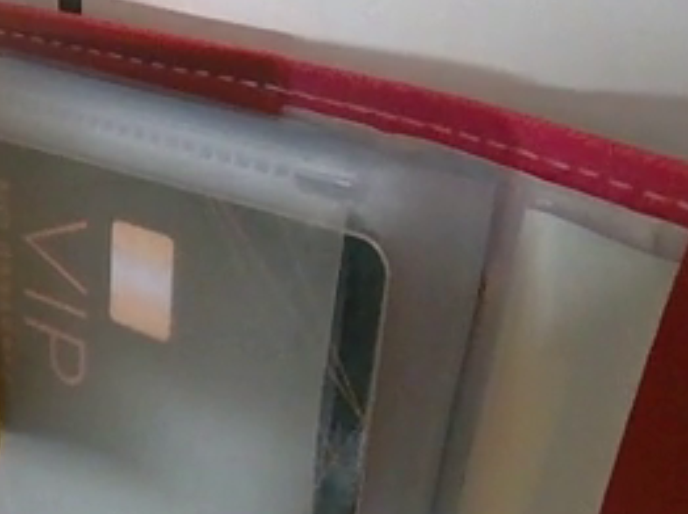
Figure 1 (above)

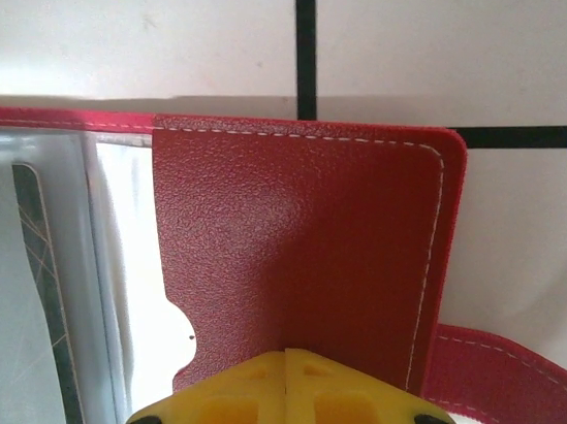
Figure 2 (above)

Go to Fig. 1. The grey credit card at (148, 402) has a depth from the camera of 11.0cm.
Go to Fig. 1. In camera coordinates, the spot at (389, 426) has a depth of 9.7cm.
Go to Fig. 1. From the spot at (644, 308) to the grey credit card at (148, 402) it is 5.2cm.
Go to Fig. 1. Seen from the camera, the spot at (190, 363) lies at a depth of 10.6cm.
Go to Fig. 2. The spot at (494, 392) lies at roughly 8.6cm from the camera.
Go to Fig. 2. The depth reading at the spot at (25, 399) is 10.3cm.
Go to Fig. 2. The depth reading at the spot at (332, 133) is 7.5cm.
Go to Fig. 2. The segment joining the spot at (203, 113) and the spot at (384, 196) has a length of 4.0cm.
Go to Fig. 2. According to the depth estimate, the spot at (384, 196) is 7.6cm from the camera.
